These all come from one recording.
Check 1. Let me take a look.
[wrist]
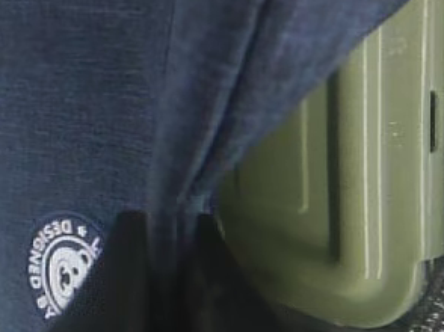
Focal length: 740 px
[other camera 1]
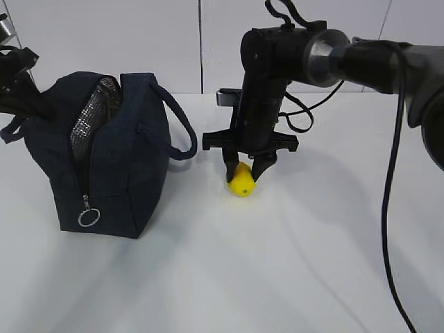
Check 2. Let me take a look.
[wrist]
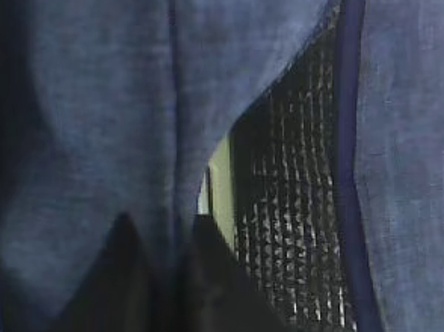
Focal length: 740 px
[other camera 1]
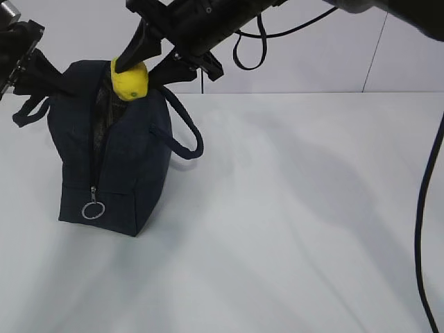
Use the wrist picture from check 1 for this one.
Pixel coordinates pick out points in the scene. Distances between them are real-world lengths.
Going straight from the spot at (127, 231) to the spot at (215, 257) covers 1.5 cm.
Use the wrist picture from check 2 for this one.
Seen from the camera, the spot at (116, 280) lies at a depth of 9.6 cm.
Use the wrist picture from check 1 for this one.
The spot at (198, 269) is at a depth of 10.0 cm.
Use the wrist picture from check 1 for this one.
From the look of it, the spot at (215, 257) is 10.3 cm from the camera.
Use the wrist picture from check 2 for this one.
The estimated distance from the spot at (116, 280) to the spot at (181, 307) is 0.9 cm.
